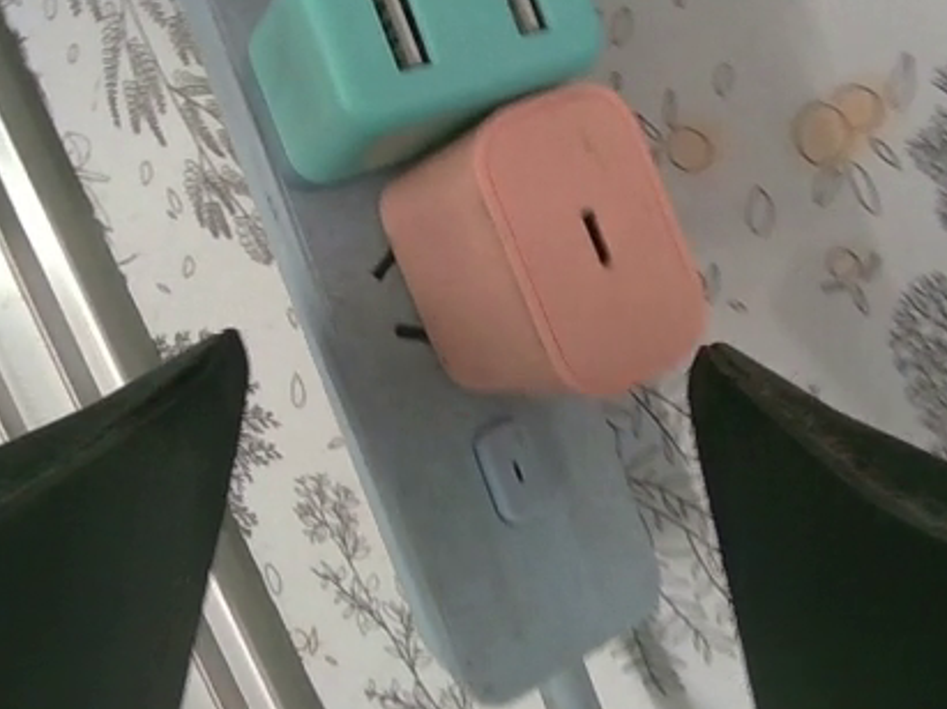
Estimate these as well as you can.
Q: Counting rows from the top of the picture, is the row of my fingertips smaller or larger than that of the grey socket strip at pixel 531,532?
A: Smaller
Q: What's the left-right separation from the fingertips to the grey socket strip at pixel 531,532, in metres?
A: 0.011 m right
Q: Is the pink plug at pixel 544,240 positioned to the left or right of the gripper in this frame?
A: Right
